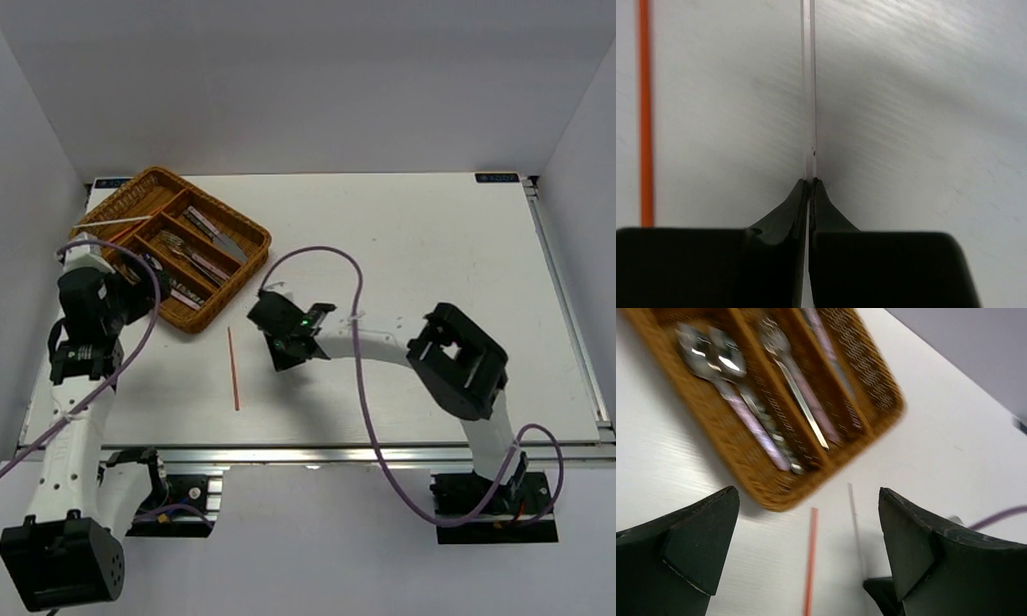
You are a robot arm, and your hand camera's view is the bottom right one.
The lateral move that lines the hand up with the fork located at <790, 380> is 3.5 cm left.
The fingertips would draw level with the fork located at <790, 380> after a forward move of 24.6 cm.
